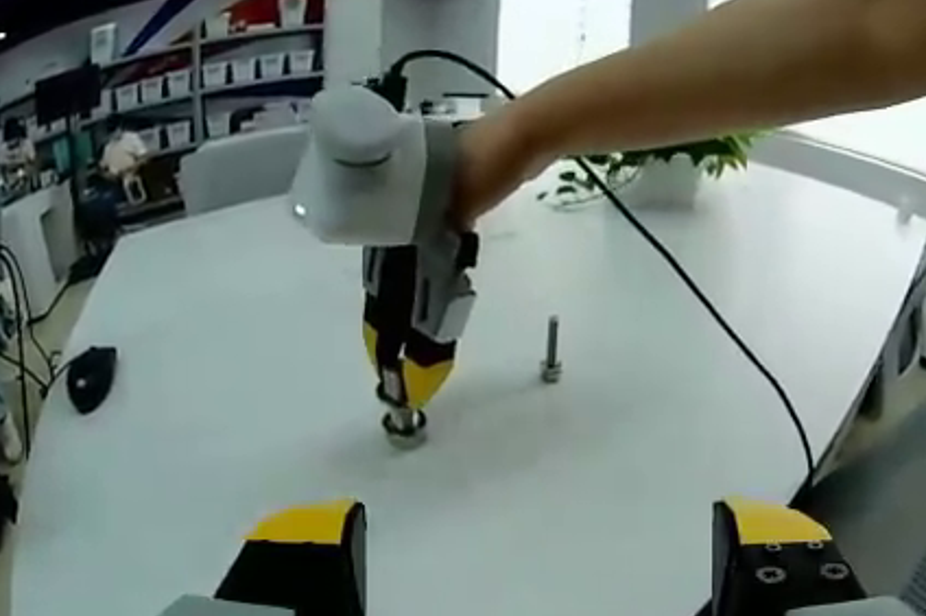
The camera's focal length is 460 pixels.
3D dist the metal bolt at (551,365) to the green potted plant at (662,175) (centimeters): 69.7
